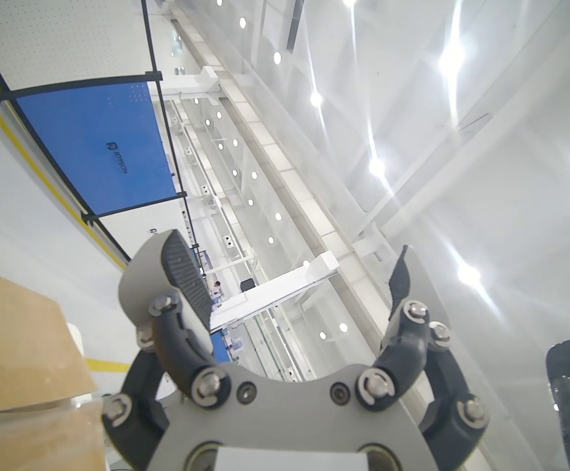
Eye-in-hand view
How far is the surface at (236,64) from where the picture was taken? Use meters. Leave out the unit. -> 5.86
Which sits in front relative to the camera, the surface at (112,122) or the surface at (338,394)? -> surface at (338,394)
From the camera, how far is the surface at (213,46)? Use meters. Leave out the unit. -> 6.05
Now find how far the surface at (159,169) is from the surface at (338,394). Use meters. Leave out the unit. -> 2.82
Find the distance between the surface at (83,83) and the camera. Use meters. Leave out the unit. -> 1.56
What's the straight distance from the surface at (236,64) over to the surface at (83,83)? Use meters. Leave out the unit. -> 5.54
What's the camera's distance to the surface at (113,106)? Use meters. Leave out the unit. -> 1.77
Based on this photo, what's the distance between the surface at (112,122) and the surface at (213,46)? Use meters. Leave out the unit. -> 6.06
